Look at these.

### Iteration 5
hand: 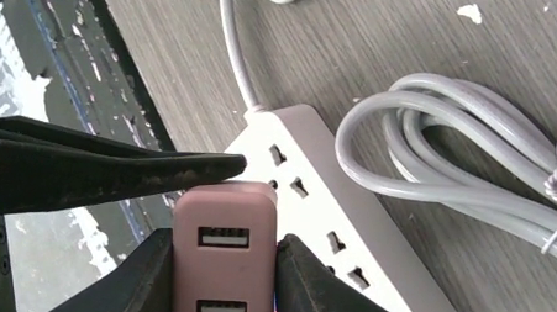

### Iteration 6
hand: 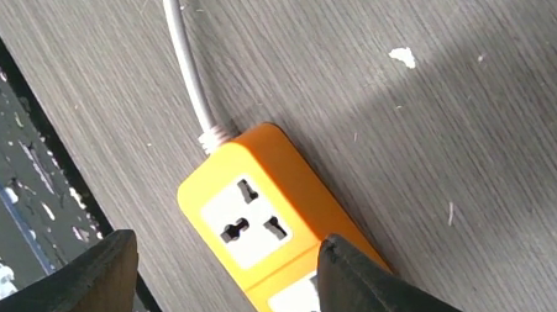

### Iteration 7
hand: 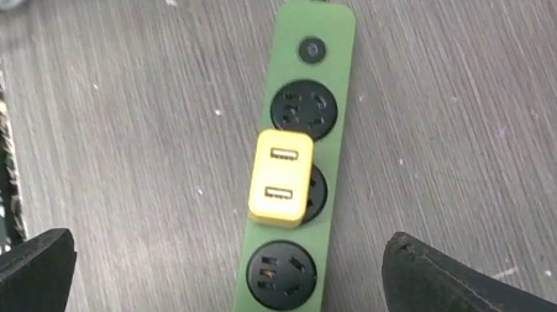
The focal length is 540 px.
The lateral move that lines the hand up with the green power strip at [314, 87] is 4.7 centimetres right.
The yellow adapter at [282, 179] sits 9.5 centimetres from the gripper's fingertips.
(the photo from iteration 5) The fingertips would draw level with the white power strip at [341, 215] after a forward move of 5.8 centimetres.
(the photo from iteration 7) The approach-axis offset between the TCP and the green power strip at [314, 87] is 14.4 centimetres.
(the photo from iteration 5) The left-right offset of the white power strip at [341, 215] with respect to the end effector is 5.1 centimetres right.
